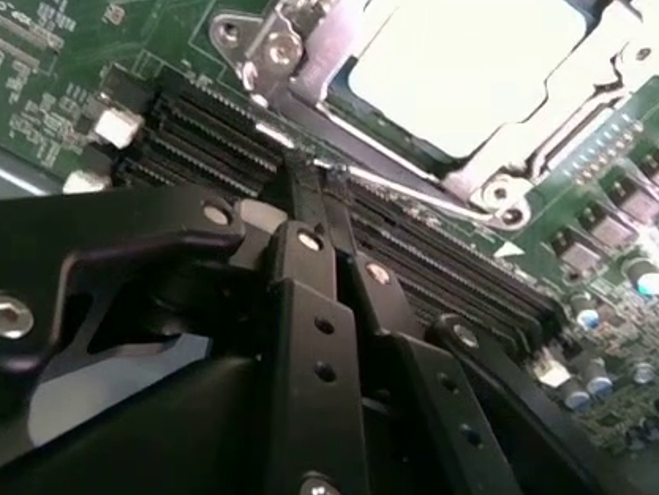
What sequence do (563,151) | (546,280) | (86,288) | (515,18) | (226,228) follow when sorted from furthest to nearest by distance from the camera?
(546,280)
(563,151)
(515,18)
(226,228)
(86,288)

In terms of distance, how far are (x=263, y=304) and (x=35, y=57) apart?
0.099 meters

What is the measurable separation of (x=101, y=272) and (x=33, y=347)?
0.87 inches

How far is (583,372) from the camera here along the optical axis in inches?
8.66

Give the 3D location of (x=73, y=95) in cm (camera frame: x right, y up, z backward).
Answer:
(-6.7, 4.0, -15.6)

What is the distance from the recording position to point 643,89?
163 millimetres

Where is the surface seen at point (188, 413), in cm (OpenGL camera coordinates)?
(-1.7, -2.0, -7.4)

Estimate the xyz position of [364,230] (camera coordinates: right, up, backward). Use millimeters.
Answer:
(10, 5, -182)

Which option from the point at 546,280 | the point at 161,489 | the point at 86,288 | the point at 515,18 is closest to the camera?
the point at 161,489

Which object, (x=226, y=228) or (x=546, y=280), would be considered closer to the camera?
(x=226, y=228)

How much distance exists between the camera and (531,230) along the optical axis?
0.187m

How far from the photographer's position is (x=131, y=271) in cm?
9.2

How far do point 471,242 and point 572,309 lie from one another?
0.134 feet

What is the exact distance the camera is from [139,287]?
10.1 cm

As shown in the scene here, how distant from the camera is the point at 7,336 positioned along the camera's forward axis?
0.211 feet

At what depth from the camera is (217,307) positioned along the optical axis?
0.110 m

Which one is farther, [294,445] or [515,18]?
[515,18]

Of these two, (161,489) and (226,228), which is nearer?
(161,489)

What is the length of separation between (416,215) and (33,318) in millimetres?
130

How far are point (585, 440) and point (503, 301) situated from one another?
0.096 m

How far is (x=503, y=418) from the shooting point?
0.107 m

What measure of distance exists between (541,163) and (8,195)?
0.464 ft

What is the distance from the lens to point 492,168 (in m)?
0.167
